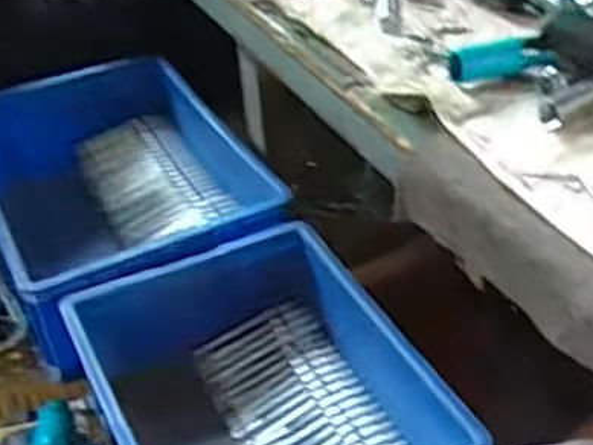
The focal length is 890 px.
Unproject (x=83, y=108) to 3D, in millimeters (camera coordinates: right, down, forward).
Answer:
(-259, -138, 1087)

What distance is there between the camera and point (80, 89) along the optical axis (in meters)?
1.080

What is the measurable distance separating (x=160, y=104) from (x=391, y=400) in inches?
17.48

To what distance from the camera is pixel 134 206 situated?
104.2cm

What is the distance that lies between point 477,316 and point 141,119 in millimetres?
460

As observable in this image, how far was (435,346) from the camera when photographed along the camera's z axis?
108.8 cm

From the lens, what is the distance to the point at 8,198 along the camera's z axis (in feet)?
3.648

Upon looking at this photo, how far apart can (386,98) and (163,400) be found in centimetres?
38.4

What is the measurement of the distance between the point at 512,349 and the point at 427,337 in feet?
0.333

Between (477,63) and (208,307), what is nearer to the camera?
(477,63)

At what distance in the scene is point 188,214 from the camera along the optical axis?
1.023 meters

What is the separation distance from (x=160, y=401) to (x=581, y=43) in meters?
0.515

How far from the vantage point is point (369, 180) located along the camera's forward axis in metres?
1.190

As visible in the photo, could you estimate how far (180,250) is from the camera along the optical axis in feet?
2.817

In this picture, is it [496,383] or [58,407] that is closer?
[58,407]

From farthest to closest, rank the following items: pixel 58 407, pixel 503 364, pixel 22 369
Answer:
pixel 503 364, pixel 22 369, pixel 58 407

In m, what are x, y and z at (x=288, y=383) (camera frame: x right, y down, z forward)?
(-0.007, 0.155, 0.862)

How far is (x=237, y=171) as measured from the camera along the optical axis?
102.4cm

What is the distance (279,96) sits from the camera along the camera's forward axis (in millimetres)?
1019

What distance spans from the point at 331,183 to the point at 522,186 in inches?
23.10

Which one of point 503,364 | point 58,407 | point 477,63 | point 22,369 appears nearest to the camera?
point 477,63

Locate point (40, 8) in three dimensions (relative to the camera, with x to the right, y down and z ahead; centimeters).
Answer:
(-34.4, -28.8, 120.8)

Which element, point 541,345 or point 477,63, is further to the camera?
point 541,345
